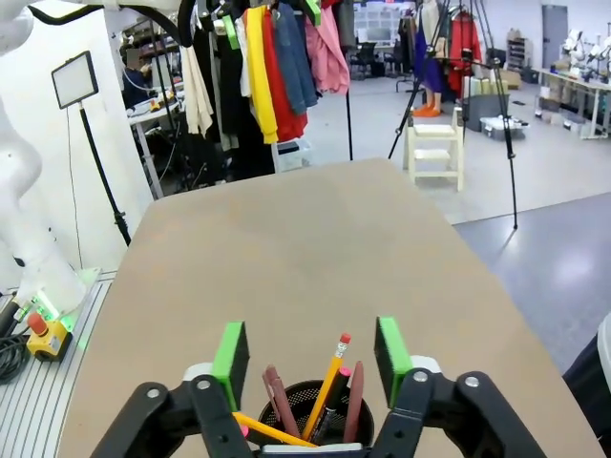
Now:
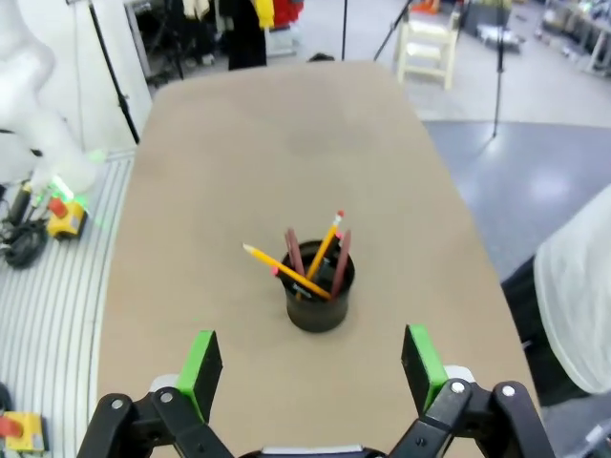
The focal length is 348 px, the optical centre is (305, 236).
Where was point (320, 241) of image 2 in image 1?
[318, 382]
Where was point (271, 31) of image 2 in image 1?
[280, 152]
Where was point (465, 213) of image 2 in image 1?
[512, 312]
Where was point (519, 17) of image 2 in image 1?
[518, 102]
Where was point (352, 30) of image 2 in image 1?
[359, 143]
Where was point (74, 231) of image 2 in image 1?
[54, 352]
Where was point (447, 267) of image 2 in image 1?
[501, 388]
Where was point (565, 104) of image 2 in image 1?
[578, 177]
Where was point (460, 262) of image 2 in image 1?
[517, 377]
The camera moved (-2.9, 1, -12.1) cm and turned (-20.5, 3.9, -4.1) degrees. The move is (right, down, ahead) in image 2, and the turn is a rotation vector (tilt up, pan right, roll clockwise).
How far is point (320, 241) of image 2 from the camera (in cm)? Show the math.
Same point in image 1: (318, 382)
Lens distortion: too large to triangulate
Estimated depth ≈ 41.0 cm
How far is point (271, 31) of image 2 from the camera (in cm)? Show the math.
Same point in image 1: (280, 152)
Lens distortion: too large to triangulate
Estimated depth ≈ 287.2 cm
